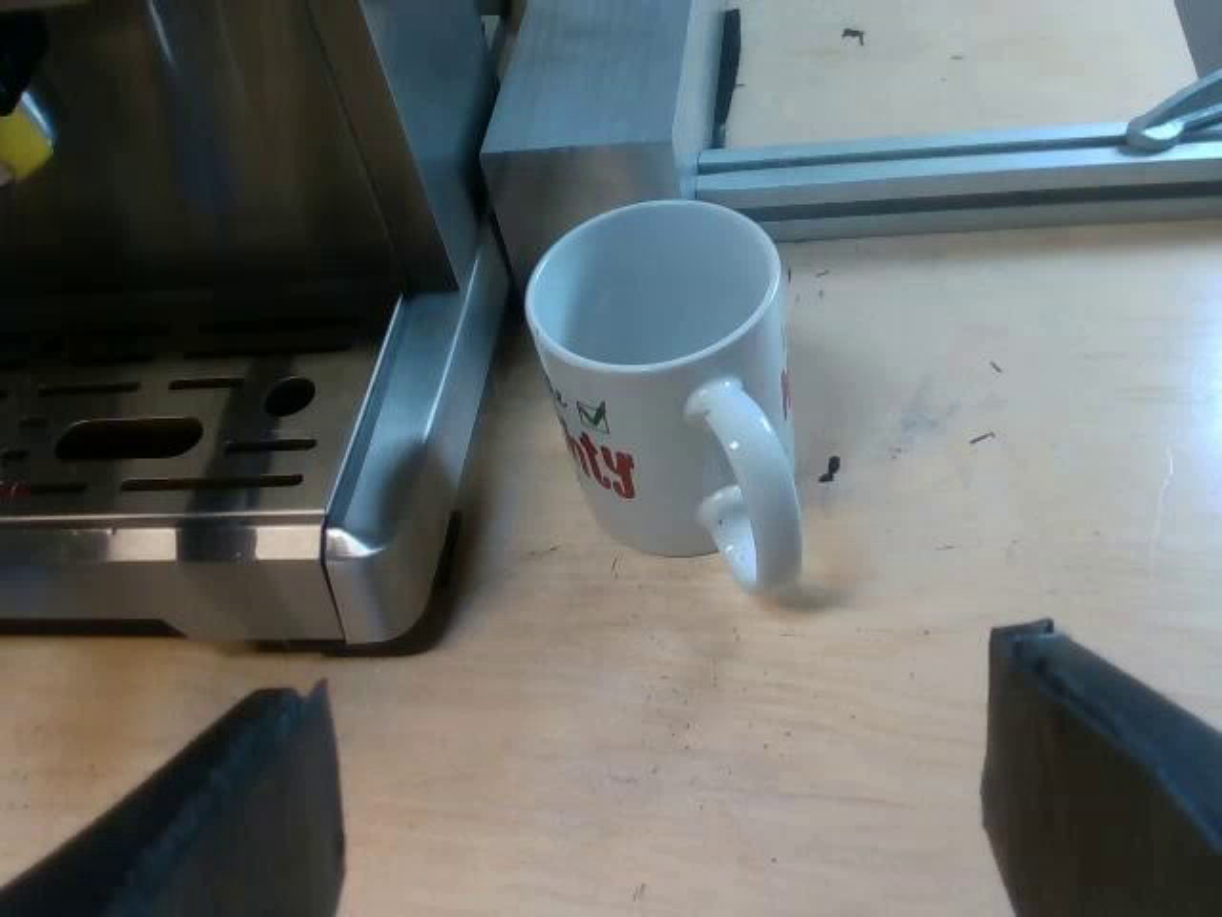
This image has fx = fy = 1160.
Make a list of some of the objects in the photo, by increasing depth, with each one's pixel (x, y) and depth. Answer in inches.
- white mug: [659, 329]; 16.7 in
- silver espresso machine: [254, 285]; 17.9 in
- aluminum frame: [1087, 172]; 18.3 in

